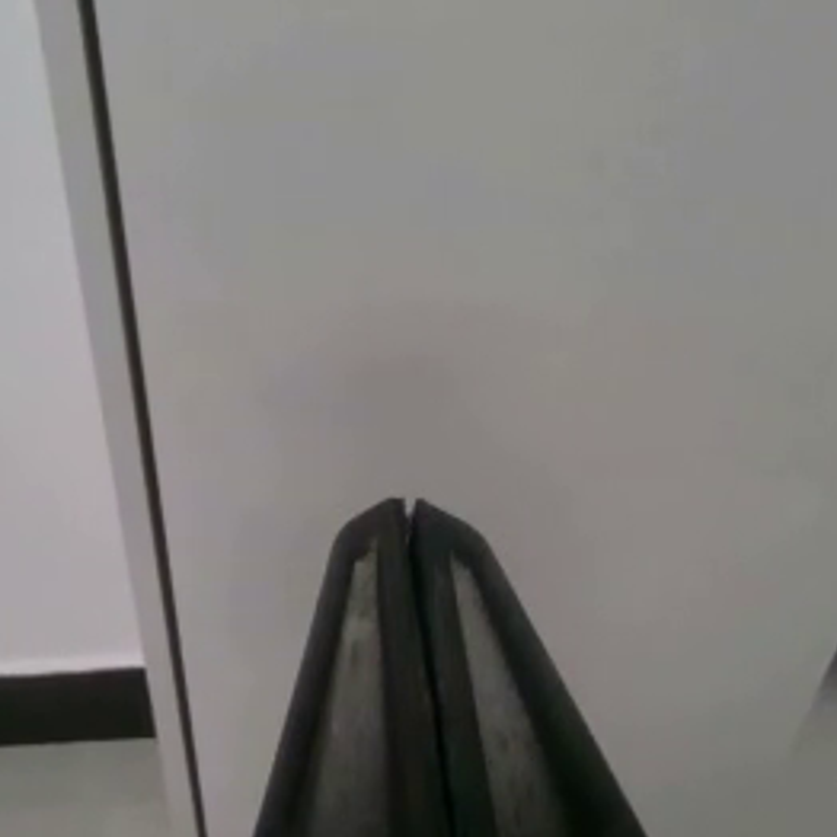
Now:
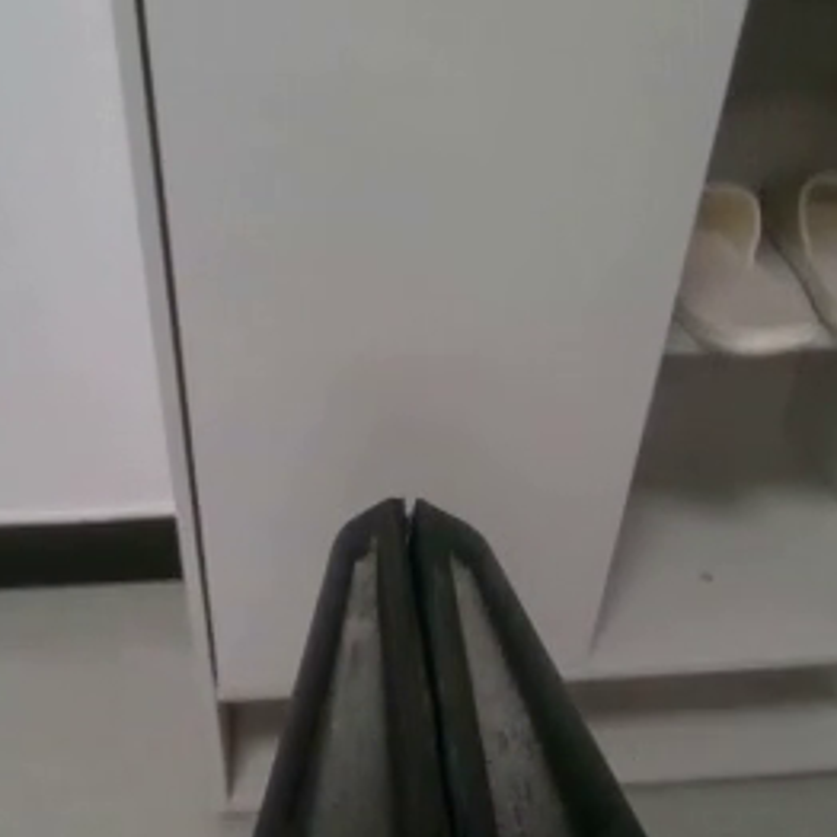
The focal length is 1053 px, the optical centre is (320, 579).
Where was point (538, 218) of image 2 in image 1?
[709, 412]
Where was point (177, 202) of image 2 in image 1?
[135, 407]
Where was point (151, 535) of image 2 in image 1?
[132, 688]
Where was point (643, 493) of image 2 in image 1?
hidden
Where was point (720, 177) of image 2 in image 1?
out of view
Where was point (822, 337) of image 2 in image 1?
out of view
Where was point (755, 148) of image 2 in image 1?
out of view
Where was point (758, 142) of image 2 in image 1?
out of view
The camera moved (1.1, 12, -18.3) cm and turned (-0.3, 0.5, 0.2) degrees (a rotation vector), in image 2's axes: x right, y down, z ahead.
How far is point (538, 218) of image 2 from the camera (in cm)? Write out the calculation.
Same point in image 1: (709, 412)
Lens distortion: small
Without the rotation = (709, 412) rotated by (0.3, -0.5, -0.2) degrees = (698, 406)
Shift in y = 406 - 218 = 188 px
Pixels from centre = 406 - 579 = -173 px
Depth = (focal length × move down - pixels from centre × move ahead) / shift = (1053 × 12 - (-173) × (-18.3)) / 188 = (12636 - 3165.9) / 188 = 9470.1 / 188 = 50.4 cm
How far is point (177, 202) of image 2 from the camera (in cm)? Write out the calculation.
Same point in image 1: (135, 407)
Lens distortion: small
Without the rotation = (135, 407) rotated by (0.3, -0.5, -0.2) degrees = (125, 402)
Shift in y = 402 - 202 = 200 px
Pixels from centre = 402 - 579 = -177 px
Depth = (focal length × move down - pixels from centre × move ahead) / shift = (1053 × 12 - (-177) × (-18.3)) / 200 = (12636 - 3239.1) / 200 = 9396.9 / 200 = 47.0 cm
